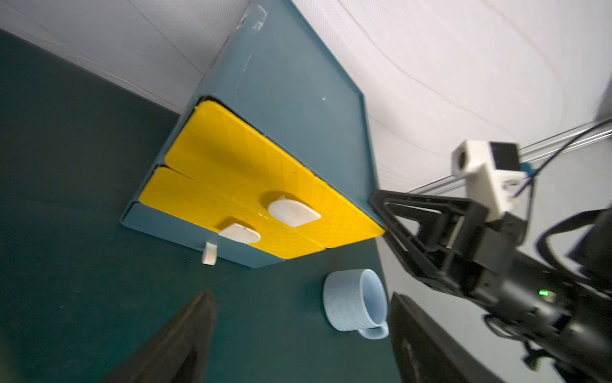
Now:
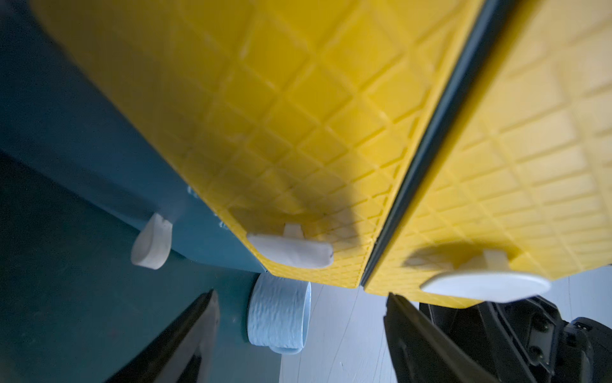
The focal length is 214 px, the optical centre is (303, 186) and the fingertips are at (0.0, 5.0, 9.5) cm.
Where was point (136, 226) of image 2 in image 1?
[202, 250]
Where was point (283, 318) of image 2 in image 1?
[348, 302]
